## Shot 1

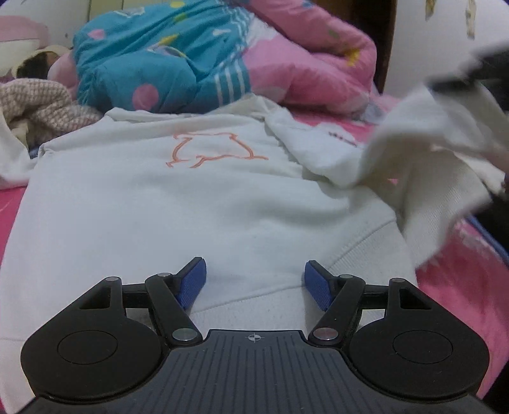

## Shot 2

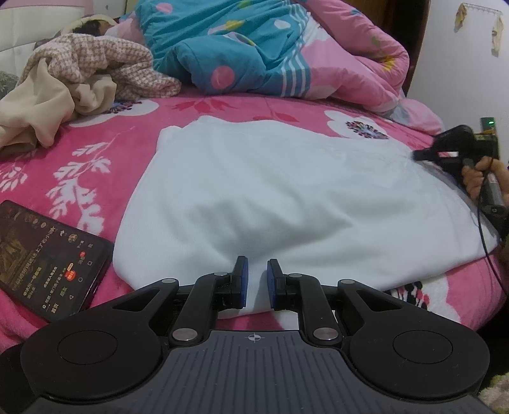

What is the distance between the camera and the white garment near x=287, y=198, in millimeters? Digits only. 182
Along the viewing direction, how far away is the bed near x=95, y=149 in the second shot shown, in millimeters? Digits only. 237
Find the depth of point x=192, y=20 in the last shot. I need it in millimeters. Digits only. 540
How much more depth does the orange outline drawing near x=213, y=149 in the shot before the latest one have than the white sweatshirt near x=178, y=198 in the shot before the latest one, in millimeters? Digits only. 103
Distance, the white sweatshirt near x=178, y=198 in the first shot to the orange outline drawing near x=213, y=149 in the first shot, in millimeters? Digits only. 124
